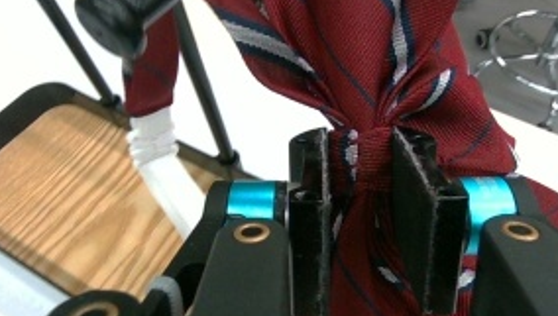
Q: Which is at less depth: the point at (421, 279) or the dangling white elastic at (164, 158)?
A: The point at (421, 279).
